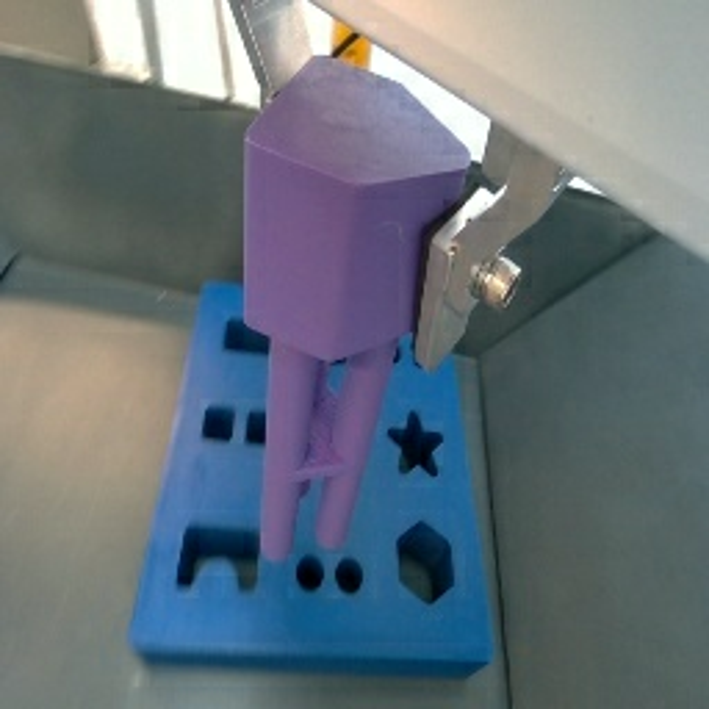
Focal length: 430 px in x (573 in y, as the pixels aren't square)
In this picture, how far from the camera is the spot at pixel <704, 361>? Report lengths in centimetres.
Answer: roughly 31.3 centimetres
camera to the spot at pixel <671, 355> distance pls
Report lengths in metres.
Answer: roughly 0.330 metres
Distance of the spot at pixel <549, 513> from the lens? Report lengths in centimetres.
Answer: roughly 34.3 centimetres
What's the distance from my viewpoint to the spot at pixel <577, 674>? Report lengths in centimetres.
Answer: roughly 28.7 centimetres
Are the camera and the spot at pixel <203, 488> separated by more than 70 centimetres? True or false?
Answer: false
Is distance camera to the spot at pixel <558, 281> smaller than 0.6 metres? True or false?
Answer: true
